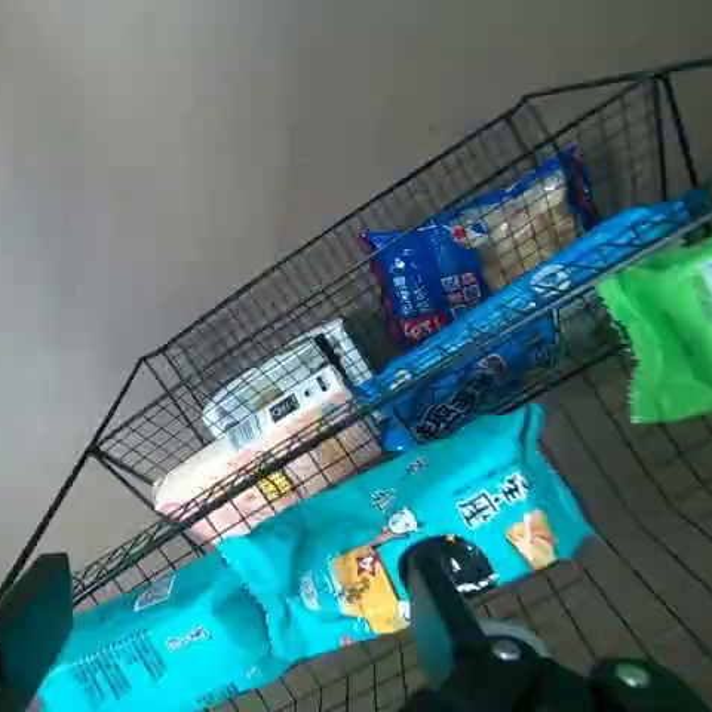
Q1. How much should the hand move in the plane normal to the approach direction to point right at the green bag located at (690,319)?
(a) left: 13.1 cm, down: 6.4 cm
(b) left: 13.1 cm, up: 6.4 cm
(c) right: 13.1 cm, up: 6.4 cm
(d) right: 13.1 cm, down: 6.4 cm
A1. c

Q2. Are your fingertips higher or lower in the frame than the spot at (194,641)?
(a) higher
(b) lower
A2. a

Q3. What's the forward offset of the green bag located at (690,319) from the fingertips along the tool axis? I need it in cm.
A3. 2.1 cm

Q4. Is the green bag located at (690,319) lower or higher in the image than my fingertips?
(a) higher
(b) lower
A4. a

